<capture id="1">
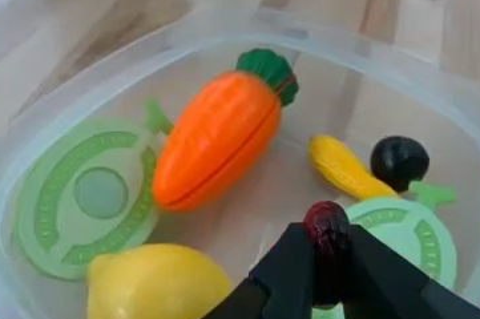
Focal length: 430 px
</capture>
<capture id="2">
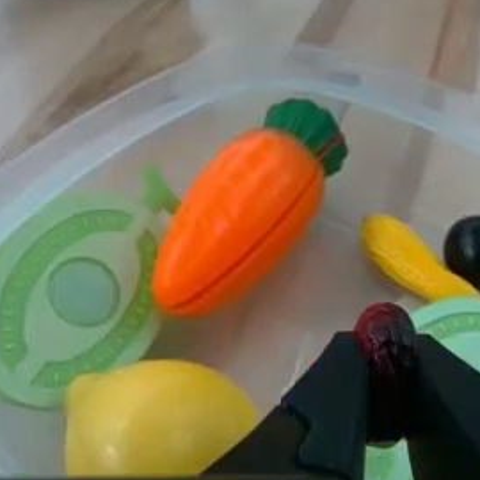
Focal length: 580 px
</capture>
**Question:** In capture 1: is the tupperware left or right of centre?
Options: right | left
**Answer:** right

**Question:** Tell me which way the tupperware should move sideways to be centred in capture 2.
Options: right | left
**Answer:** left

